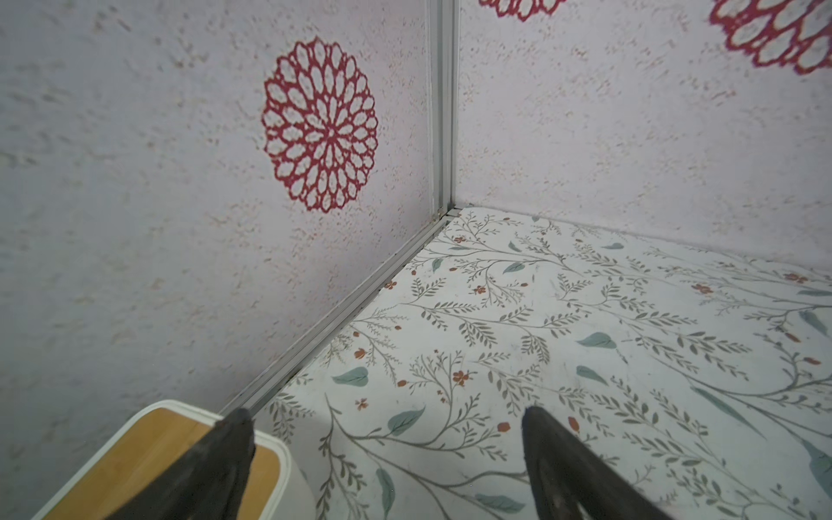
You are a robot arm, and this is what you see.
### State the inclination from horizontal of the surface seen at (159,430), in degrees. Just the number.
2

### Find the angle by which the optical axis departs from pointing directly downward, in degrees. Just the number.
56

